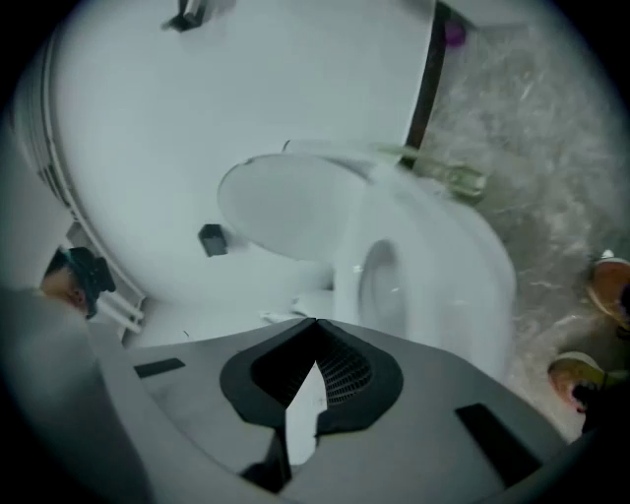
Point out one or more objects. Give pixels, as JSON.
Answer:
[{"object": "bowl", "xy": [433, 266]}]

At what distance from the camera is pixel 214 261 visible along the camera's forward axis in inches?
38.35

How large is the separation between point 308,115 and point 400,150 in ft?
1.327

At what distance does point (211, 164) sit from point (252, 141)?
226 millimetres

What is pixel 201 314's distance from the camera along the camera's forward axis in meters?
1.260

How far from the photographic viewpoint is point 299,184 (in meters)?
0.352

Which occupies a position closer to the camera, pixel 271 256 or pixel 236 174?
pixel 236 174

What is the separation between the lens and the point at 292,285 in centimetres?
127.0

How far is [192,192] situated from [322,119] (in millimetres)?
708

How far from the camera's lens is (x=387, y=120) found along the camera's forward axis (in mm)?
474

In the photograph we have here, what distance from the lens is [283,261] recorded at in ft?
3.382

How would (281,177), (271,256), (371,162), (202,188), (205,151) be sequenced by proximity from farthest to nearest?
1. (271,256)
2. (202,188)
3. (205,151)
4. (281,177)
5. (371,162)

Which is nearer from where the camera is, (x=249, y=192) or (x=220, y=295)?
(x=249, y=192)

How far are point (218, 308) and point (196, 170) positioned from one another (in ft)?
4.567

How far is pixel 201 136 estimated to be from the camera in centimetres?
44.6

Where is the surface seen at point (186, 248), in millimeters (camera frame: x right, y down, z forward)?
(-929, 16, 872)

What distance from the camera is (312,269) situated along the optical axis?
44.08 inches

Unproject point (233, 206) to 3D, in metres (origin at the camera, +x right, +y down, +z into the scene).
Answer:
(-0.259, -0.126, 0.426)
